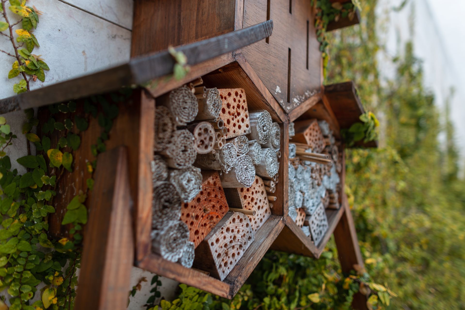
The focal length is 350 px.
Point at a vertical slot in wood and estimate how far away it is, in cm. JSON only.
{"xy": [289, 76], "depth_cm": 75.9}
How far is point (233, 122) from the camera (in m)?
0.616
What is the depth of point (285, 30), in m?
0.749
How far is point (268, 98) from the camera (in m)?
0.675
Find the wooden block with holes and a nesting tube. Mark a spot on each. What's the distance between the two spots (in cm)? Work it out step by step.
Wooden block with holes: pixel (205, 207), depth: about 57.8 cm
Nesting tube: pixel (165, 204), depth: about 48.7 cm
Difference in the image plane: about 5.2 cm
Depth difference = 57.8 - 48.7 = 9.1 cm
Total distance = sqrt(difference in the image plane^2 + depth difference^2) = sqrt(5.2^2 + 9.1^2) = 10.5 cm
